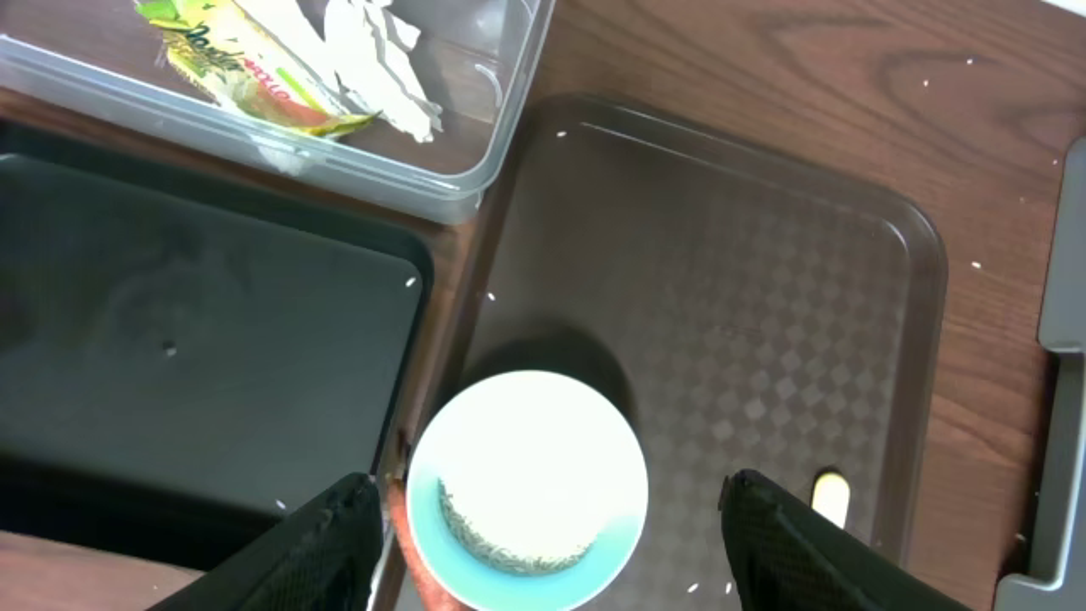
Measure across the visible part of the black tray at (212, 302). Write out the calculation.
True span ≈ 20.1 cm
Opposite edges: (124, 552), (221, 183)
Span in pixels = √((221 - 124)² + (552 - 183)²) = 382 px
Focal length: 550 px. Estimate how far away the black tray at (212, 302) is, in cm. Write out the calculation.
Depth = focal length · true span / span in pixels = 550 · 20.1 / 382 = 28.9 cm
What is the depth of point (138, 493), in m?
0.29
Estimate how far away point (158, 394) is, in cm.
30.0
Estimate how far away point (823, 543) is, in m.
0.07
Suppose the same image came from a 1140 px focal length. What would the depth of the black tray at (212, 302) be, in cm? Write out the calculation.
Depth = focal length · true span / span in pixels = 1140 · 20.1 / 382 = 60.0 cm
